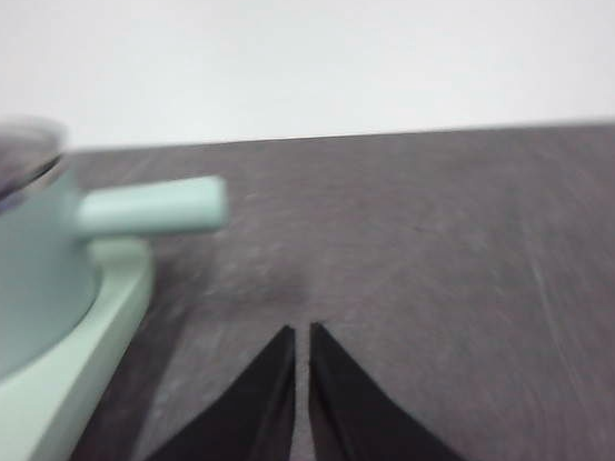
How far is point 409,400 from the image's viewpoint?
29.0 centimetres

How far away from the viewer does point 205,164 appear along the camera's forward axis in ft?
2.16

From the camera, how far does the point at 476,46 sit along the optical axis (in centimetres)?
66.1

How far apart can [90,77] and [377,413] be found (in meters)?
0.75

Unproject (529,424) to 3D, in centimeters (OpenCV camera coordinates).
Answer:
(11.7, 10.3, 26.9)

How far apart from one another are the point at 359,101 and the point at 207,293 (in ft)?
1.35

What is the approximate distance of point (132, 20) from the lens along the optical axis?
26.36 inches

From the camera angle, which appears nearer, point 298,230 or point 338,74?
point 298,230

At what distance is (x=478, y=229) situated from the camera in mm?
454

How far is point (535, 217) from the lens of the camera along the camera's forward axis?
46.4cm

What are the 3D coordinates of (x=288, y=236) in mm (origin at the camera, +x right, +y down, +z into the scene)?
(-18, 5, 471)

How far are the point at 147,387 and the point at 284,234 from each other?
200 millimetres

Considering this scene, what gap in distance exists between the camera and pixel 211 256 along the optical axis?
17.73 inches

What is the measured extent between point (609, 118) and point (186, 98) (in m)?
0.59

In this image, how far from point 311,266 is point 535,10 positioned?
47.3 centimetres

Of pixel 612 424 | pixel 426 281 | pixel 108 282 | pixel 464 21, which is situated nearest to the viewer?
pixel 612 424

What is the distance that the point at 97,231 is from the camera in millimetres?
275

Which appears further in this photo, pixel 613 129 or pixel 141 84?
pixel 141 84

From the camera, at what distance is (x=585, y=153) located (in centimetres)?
58.7

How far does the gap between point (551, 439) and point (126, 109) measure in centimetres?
67.1

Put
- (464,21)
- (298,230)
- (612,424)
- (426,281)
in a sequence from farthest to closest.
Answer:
(464,21) > (298,230) > (426,281) > (612,424)

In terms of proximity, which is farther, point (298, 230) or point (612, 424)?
point (298, 230)

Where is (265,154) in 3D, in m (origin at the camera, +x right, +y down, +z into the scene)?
(-0.057, -0.103, 0.676)
